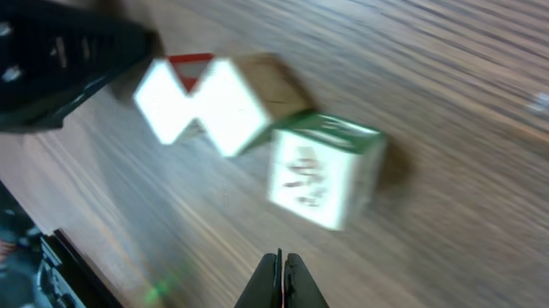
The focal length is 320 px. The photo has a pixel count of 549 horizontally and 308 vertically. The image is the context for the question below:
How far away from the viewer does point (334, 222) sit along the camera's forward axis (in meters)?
0.112

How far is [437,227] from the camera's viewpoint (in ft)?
0.395

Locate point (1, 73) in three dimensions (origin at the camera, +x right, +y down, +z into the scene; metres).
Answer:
(-0.129, -0.038, 0.154)

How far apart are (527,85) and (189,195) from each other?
0.596ft

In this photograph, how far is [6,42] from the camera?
154mm

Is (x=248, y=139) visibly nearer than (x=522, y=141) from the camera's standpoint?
No

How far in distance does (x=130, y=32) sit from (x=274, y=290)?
16.1 centimetres

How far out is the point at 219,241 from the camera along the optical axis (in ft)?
0.679

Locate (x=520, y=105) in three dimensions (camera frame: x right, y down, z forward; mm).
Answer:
(74, -15, 94)

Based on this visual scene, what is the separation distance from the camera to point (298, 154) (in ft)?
0.373

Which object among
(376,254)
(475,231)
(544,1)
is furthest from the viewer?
(376,254)

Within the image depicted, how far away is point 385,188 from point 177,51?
128mm

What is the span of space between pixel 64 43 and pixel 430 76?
0.172 m

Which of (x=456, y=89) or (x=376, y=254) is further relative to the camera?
(x=376, y=254)

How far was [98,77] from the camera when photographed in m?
0.174

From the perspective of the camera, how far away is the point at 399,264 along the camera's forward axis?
135mm

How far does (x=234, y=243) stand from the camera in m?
0.198

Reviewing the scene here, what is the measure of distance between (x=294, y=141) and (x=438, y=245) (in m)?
0.069

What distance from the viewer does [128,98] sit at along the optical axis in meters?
0.217

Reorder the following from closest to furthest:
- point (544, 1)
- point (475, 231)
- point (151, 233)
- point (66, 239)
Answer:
point (544, 1) < point (475, 231) < point (151, 233) < point (66, 239)

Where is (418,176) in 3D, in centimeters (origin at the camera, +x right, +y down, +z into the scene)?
(5.4, 0.8, 11.9)

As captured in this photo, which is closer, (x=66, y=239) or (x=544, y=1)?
(x=544, y=1)

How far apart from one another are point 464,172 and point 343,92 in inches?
2.04
